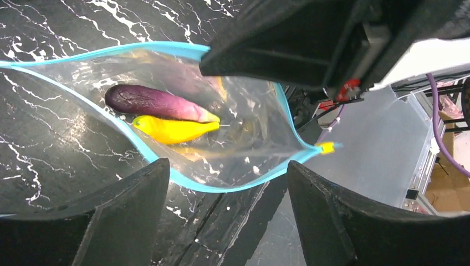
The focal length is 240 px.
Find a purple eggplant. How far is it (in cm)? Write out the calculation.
Position in the image: (132, 99)
Edge pixels: (160, 117), (164, 92)
Span in pixels = sqrt((164 - 160)^2 + (117 - 92)^2) = 25 px
Physical span: about 3.6 cm
Distance from the camera = focal length * physical span / span in pixels = 240 * 3.6 / 25 = 34.6 cm
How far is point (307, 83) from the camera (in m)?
0.148
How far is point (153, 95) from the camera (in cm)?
32.8
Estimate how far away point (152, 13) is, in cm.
39.7
